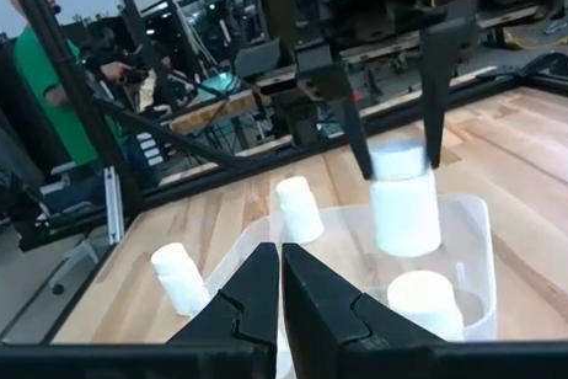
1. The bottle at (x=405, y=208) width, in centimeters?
3.9 centimeters
